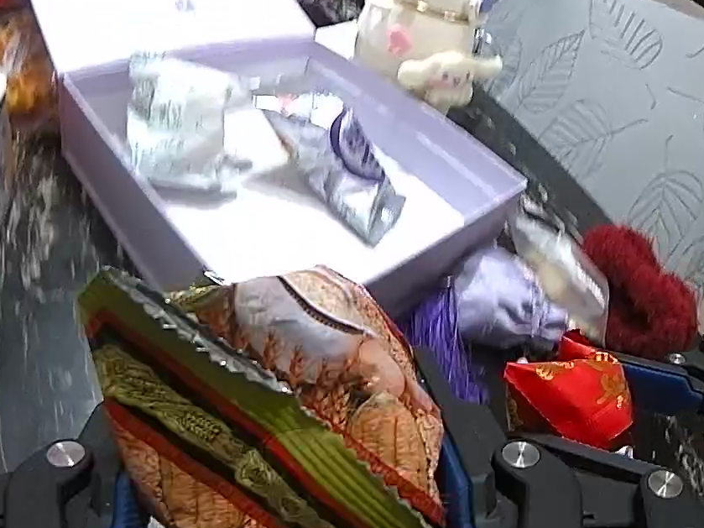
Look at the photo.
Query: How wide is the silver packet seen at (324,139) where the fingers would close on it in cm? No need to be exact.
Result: A gripper closing on the silver packet seen at (324,139) needs an opening of about 5cm.
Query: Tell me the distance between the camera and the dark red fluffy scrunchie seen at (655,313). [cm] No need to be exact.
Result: The scene depth at the dark red fluffy scrunchie seen at (655,313) is 25cm.
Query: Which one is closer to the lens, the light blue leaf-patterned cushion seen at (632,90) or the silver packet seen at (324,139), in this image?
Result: Weighing the light blue leaf-patterned cushion seen at (632,90) against the silver packet seen at (324,139) for camera distance, the nearer is the silver packet.
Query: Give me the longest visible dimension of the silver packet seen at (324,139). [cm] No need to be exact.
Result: From one end to the other, the silver packet seen at (324,139) is roughly 11cm.
